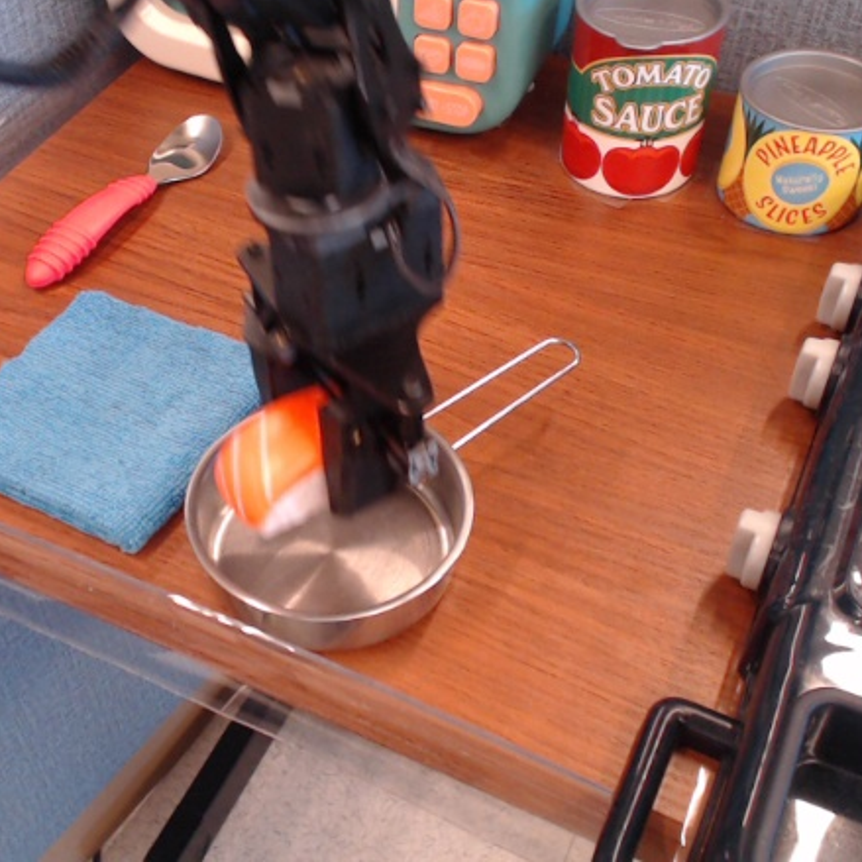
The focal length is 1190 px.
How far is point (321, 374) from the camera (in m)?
0.37
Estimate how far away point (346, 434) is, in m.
0.35
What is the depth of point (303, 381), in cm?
40.2
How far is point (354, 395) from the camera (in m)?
0.35
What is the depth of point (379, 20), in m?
0.30
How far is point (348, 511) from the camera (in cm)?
37.7
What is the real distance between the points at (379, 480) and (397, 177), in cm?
9.9
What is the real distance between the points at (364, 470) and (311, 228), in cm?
8.8
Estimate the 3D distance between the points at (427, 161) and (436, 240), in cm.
2.4
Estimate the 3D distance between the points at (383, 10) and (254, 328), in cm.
12.0
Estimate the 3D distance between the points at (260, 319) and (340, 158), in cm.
8.7
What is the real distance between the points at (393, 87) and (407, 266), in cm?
5.6
